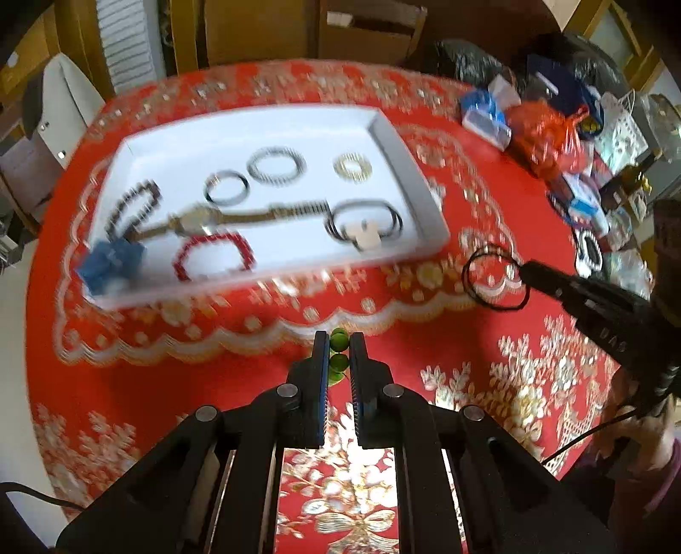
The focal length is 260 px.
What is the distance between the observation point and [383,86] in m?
0.399

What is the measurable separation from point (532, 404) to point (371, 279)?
245mm

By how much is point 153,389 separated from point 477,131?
1.973ft

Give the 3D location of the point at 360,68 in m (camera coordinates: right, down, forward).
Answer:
(0.048, -0.442, 0.420)

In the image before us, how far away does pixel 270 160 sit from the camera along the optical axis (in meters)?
0.263

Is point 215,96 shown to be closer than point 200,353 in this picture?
No

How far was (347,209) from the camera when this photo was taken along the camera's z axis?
256mm

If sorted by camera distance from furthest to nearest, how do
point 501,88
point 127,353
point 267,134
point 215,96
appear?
point 501,88, point 215,96, point 267,134, point 127,353

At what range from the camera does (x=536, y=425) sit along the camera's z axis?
0.679 feet

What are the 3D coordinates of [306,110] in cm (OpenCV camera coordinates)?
(-3.8, -20.7, 27.5)

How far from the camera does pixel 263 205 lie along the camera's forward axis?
23.9 centimetres

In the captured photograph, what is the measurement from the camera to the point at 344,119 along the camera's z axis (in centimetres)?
29.8

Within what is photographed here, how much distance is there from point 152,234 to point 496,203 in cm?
43.2

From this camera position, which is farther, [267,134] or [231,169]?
[267,134]

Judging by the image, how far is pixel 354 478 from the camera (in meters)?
0.167

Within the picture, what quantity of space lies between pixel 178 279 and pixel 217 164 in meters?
0.137

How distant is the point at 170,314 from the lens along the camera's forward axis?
188mm

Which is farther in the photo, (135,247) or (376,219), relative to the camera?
(376,219)

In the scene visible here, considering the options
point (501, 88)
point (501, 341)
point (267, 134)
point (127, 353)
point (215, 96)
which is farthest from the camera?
point (501, 88)

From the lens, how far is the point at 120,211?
20.2 cm

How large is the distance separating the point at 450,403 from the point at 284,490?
16.3 centimetres

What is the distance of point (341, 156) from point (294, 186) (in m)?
0.076

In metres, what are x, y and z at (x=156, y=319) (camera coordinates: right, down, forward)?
(-0.154, 0.035, 0.183)
